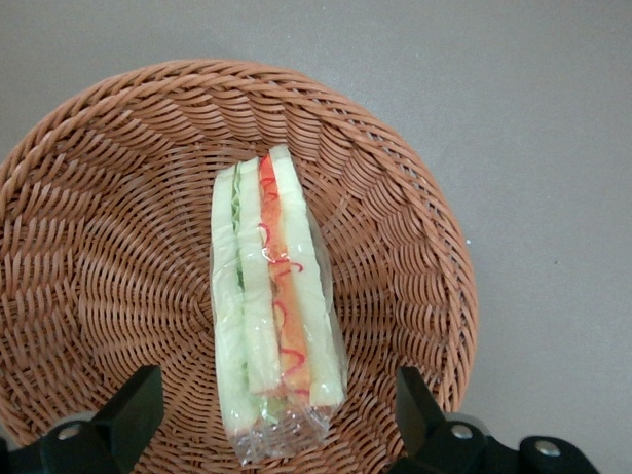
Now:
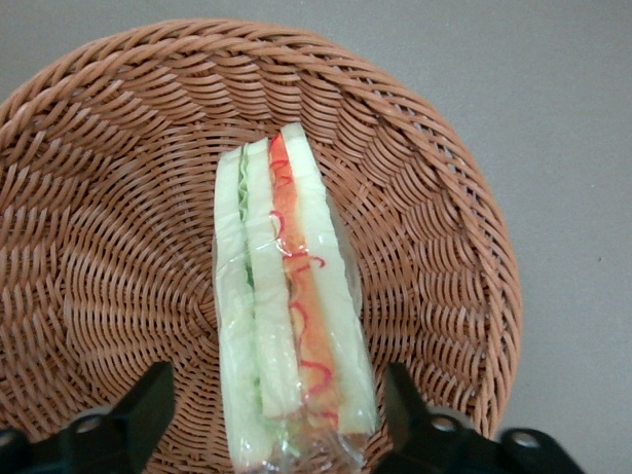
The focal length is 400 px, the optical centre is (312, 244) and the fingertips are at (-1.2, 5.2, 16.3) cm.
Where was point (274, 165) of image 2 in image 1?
[263, 182]
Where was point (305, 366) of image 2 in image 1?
[284, 353]
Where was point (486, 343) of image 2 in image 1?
[447, 337]
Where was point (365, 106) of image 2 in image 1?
[340, 133]
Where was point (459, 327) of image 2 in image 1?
[427, 323]
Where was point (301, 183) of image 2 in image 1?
[285, 199]
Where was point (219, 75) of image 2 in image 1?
[215, 105]
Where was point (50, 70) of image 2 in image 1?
[71, 102]
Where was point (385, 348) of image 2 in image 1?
[364, 341]
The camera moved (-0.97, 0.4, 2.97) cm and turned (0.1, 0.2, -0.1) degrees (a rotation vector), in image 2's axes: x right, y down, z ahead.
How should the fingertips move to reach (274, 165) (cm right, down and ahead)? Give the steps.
Same point in image 1: (263, 182)
Lens distortion: small
Without the rotation = (263, 182) rotated by (-0.1, -0.2, 0.1) degrees = (262, 183)
Shift in y = 183 - 165 = 18 px
Pixels from centre = 183 - 244 = -61 px
Depth = (focal length * move down - pixels from centre * move ahead) / shift = (400 * 0.4 - (-61) * 2.97) / 18 = (160 - (-181.17)) / 18 = 341.17 / 18 = 19.0 cm
Right of the camera = (x - centre x) * depth / focal length = (274 - 312) * 19.0 / 400 = -1.8 cm
Down from the camera = (y - centre y) * depth / focal length = (165 - 244) * 19.0 / 400 = -3.8 cm
Offset = (right, down, depth) - fingertips = (-1.8, -3.8, 19.0) - (-1.2, 5.2, 16.3) = (-0.6, -9.0, 2.7) cm
If I closed now, would that point be between the fingertips? no
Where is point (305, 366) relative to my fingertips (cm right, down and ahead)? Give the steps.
Same point in image 1: (284, 353)
Lens distortion: small
Without the rotation = (284, 353) rotated by (-0.1, -0.2, 0.1) degrees = (282, 354)
Shift in x = 282 - 305 = -23 px
Pixels from centre = 282 - 312 = -30 px
Depth = (focal length * move right - pixels from centre * move ahead) / shift = (400 * (-0.97) - (-30) * 2.97) / (-23) = (-388 - (-89.1)) / (-23) = -298.9 / (-23) = 13.0 cm
Right of the camera = (x - centre x) * depth / focal length = (305 - 312) * 13.0 / 400 = -0.2 cm
Down from the camera = (y - centre y) * depth / focal length = (366 - 244) * 13.0 / 400 = 4.0 cm
Offset = (right, down, depth) - fingertips = (-0.2, 4.0, 13.0) - (-1.2, 5.2, 16.3) = (1.0, -1.2, -3.3) cm
If I closed now, would that point be between the fingertips? maybe
